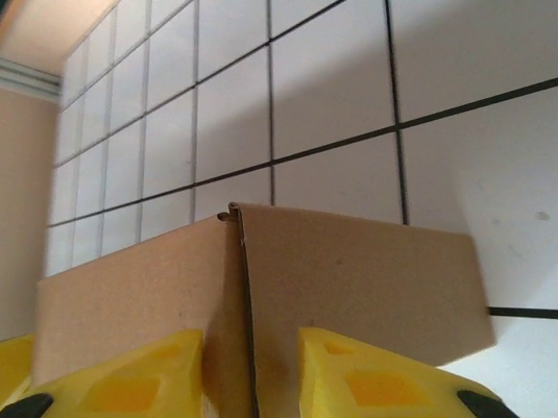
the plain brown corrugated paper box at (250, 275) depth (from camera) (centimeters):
9.6
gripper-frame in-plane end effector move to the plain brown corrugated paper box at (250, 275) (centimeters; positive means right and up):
+0.0, +1.4
